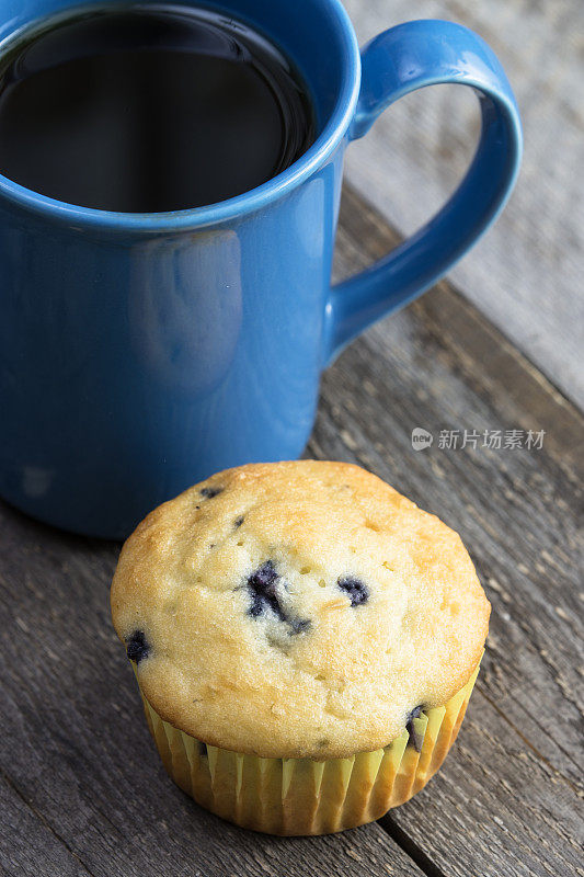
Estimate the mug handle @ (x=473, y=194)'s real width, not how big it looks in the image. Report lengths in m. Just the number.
0.034
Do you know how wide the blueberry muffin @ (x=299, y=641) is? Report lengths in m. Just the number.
0.069
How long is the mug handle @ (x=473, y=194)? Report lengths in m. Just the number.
0.072
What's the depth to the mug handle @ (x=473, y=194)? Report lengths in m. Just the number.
0.342
